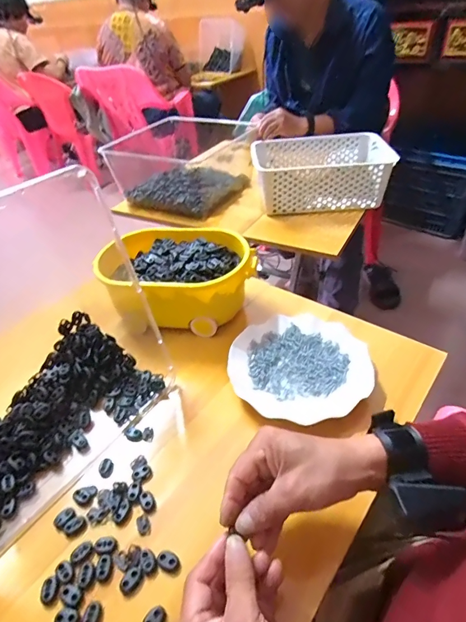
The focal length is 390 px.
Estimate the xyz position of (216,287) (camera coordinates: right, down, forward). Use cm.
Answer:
(-2.4, -3.3, 54.9)

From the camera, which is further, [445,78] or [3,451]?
[445,78]

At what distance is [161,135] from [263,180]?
1838 mm

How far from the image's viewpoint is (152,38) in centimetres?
199.8

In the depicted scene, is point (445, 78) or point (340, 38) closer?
point (340, 38)

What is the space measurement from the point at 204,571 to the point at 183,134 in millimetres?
2514

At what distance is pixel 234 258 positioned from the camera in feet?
2.04

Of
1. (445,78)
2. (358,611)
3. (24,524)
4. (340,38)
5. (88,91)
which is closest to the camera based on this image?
(358,611)

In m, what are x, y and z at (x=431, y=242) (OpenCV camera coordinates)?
(0.933, -0.320, 1.808)

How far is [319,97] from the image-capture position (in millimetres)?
1400

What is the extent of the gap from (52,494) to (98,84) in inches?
84.29

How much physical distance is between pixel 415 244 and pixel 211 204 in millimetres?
1282

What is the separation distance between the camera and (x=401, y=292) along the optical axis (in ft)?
5.00

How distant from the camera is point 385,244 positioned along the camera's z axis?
74.18 inches

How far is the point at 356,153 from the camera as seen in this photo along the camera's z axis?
3.209 ft

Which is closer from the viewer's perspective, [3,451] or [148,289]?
[3,451]

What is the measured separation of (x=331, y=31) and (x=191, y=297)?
45.39 inches

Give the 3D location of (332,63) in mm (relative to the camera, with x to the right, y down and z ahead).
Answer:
(336, -830, 1292)

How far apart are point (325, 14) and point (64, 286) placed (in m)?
1.17

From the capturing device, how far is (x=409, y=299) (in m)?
1.52

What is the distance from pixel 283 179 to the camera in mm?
844

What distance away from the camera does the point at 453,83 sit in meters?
1.47

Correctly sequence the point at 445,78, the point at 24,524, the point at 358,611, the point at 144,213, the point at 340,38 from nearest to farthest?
the point at 358,611
the point at 24,524
the point at 144,213
the point at 340,38
the point at 445,78
